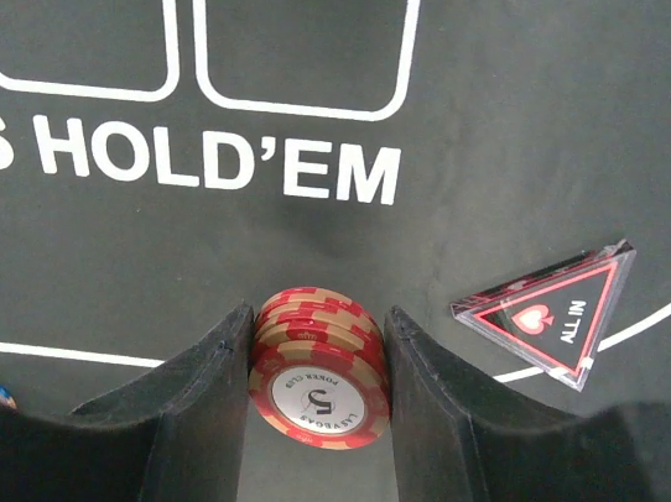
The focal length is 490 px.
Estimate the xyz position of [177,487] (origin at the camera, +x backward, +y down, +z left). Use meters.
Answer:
(-0.070, 0.035, 0.023)

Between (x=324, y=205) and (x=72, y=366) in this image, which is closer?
(x=324, y=205)

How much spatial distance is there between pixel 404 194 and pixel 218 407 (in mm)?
114

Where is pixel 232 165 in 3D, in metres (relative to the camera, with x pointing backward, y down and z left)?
(-0.182, -0.032, 0.039)

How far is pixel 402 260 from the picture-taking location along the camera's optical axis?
0.648 ft

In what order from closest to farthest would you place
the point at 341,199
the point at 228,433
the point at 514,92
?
the point at 228,433, the point at 514,92, the point at 341,199

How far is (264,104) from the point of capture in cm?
17.1

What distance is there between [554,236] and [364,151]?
81 millimetres

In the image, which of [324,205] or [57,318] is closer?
[324,205]

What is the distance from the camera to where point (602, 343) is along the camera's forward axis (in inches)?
8.34

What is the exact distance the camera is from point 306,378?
12.6 cm

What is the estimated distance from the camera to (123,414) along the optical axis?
0.07m

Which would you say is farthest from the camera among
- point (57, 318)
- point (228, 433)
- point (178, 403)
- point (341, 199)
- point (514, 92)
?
point (57, 318)

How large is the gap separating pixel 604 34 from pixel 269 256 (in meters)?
0.14

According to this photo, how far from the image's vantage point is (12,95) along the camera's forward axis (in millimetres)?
173

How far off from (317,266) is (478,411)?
132 millimetres

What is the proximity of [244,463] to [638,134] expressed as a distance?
23.9cm

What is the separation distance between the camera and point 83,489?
0.05 m

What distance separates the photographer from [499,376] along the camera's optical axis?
8.82 inches

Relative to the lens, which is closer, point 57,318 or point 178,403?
point 178,403

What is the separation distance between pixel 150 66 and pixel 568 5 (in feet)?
0.45

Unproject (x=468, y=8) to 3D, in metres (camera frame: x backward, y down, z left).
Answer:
(-0.154, -0.077, -0.042)

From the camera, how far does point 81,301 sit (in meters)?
0.22
